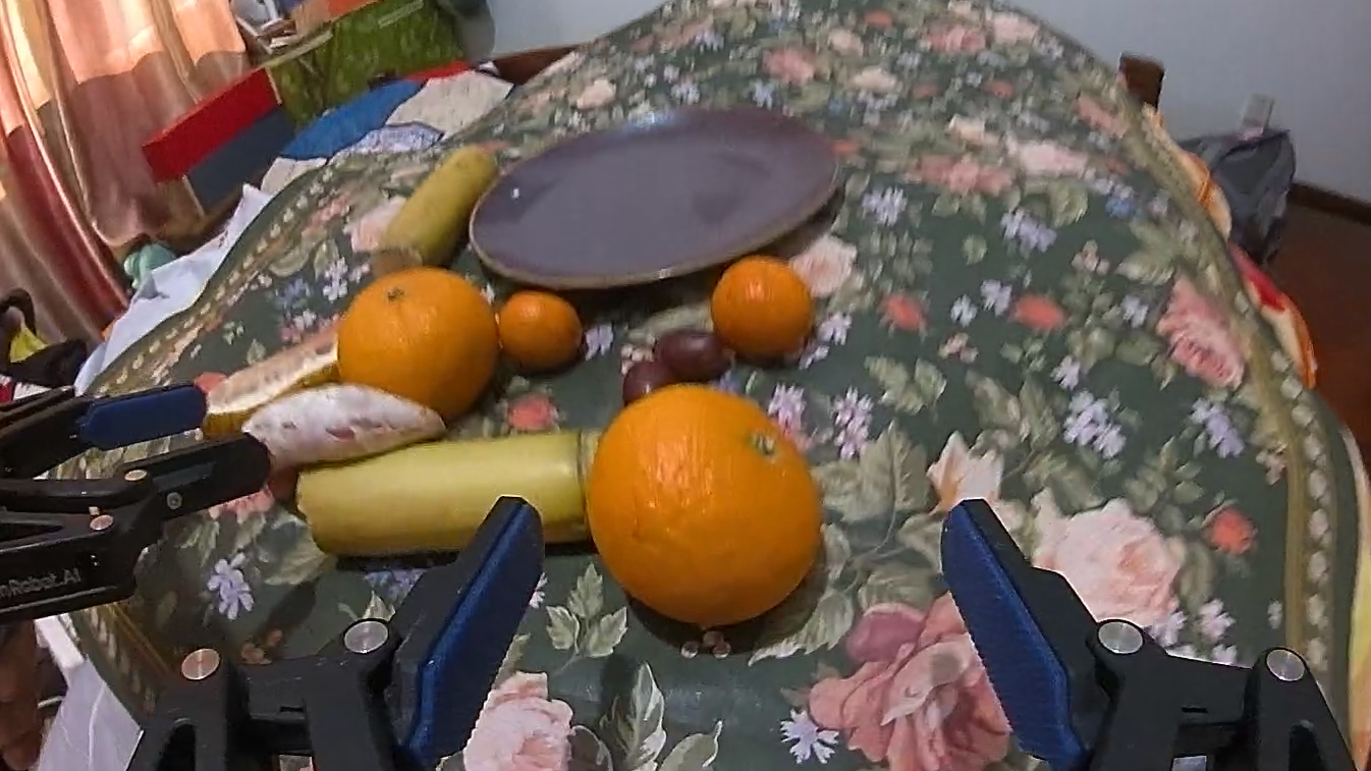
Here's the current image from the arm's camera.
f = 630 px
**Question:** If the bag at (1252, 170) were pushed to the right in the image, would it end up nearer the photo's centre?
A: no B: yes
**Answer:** A: no

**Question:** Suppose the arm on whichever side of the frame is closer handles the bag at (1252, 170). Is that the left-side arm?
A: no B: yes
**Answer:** A: no

